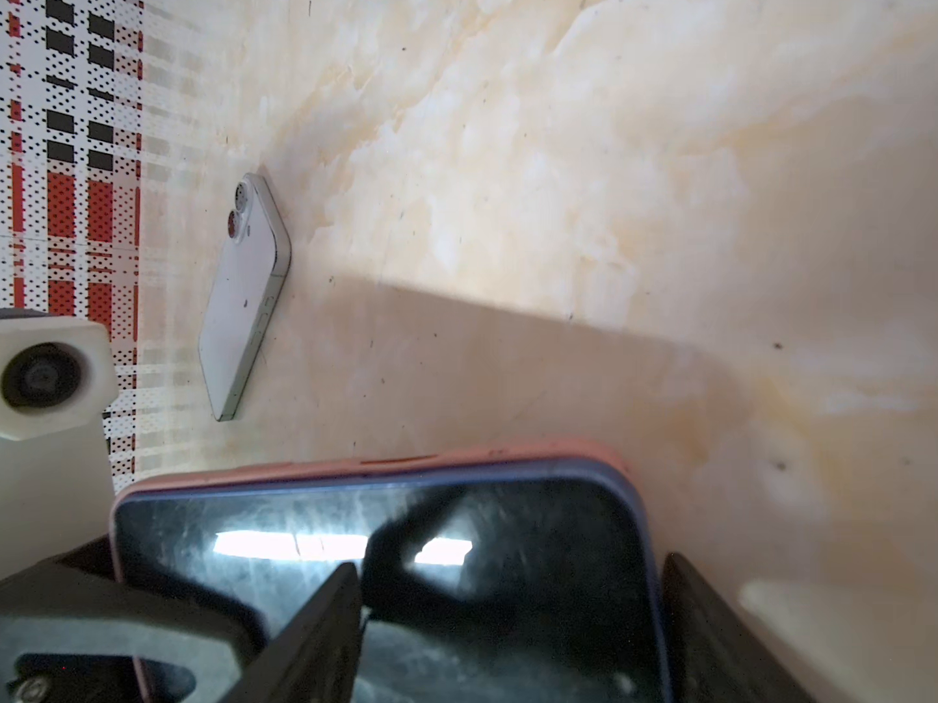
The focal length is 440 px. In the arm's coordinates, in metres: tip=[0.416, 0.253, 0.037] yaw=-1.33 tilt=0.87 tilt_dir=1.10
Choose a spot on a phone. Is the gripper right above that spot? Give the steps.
Phone: pixel (253, 266)
Where the gripper would land: (501, 590)
Offset right in the image ~ -0.199 m
Offset up in the image ~ 0.098 m
Image right, in the arm's axes = (cos(yaw), sin(yaw)) = (cos(-1.33), sin(-1.33)) = (0.238, -0.971)
Image up, in the arm's axes = (-sin(yaw), cos(yaw)) = (0.971, 0.238)
Move = offset right * image right + offset up * image up = -0.199 * (0.238, -0.971) + 0.098 * (0.971, 0.238) = (0.048, 0.217) m
Target = tip + move = (0.416, 0.253) + (0.048, 0.217) = (0.464, 0.470) m
Distance to move = sqrt(0.048**2 + 0.217**2) = 0.222 m
Lined up (within 0.02 m)? 0.222 >= 0.02, so no
